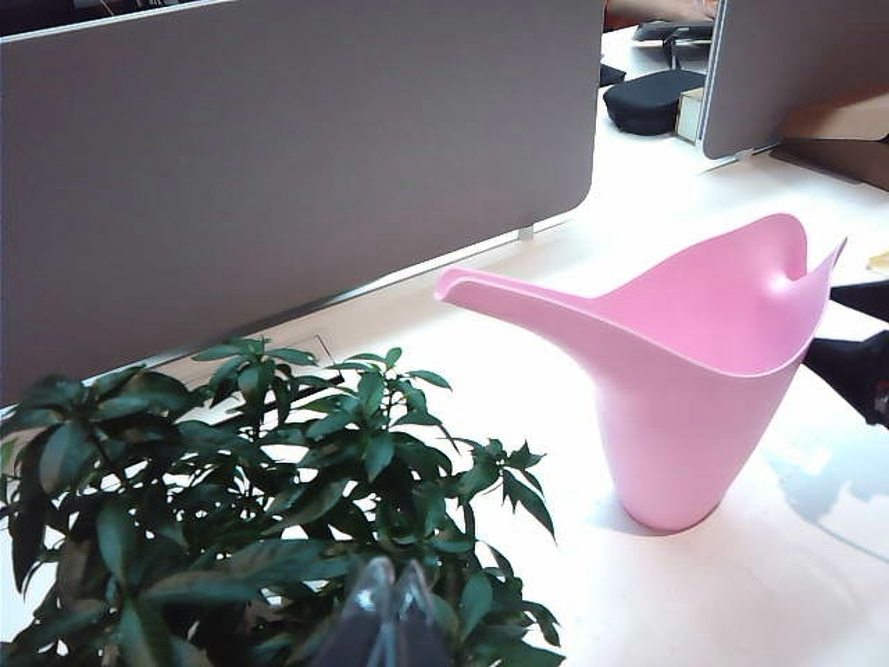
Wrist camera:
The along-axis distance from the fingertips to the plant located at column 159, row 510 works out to 7.4 centimeters.
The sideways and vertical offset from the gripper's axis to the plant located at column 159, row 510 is 8.0 centimeters to the left and 5.8 centimeters down.
